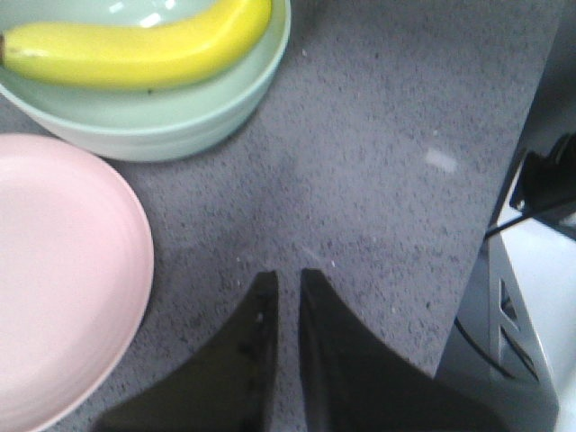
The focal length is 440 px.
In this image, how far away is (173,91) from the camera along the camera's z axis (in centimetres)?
35.0

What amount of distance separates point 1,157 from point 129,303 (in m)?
0.137

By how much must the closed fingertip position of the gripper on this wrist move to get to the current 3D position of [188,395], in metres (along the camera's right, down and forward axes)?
(-0.013, -0.007, -0.057)

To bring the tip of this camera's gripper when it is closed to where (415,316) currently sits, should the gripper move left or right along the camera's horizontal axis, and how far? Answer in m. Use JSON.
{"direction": "right", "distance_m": 0.090}

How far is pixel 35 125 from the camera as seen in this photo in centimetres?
33.6

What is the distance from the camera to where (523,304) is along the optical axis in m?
0.501

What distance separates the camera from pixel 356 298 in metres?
0.314

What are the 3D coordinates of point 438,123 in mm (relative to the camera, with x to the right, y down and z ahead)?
(129, -64, 383)

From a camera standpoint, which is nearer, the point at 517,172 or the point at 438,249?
the point at 438,249

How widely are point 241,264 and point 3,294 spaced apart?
0.497 ft

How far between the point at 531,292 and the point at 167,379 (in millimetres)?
525

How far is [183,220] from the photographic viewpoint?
1.059 feet

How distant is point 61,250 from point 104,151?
0.081 meters

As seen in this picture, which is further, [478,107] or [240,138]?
[478,107]

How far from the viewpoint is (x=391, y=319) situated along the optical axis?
1.022 ft

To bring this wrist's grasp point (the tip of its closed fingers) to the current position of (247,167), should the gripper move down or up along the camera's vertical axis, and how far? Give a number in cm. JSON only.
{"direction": "up", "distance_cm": 5.6}

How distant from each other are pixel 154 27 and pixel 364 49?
193 mm

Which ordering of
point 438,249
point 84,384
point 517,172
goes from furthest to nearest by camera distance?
point 517,172 > point 438,249 > point 84,384

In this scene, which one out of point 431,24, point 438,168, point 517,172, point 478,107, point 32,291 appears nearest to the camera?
point 32,291

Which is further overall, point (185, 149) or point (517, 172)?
point (517, 172)

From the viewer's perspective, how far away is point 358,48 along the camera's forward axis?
40.9 centimetres

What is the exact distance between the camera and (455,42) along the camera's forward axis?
42.3 cm

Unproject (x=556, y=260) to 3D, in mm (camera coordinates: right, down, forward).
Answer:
(296, 69, 496)

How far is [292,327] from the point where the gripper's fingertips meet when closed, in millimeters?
193

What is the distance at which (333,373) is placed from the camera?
0.066m

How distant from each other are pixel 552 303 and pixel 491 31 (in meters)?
0.303

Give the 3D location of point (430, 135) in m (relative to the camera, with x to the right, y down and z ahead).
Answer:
(0.120, -0.053, 0.377)
